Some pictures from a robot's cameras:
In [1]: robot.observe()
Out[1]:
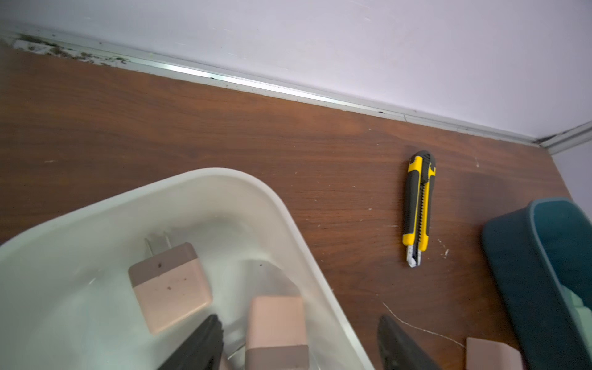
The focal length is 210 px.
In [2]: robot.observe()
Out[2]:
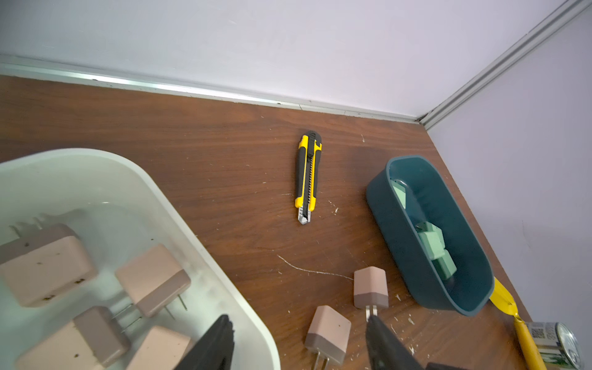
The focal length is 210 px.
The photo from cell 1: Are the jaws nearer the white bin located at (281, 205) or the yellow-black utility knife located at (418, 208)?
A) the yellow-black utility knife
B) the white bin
B
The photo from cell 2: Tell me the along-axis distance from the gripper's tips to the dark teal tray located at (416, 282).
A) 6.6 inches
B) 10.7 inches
A
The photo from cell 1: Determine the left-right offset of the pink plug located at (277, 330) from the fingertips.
Left 0.6 inches
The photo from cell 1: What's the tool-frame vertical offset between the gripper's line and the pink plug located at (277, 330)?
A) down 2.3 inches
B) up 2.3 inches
A
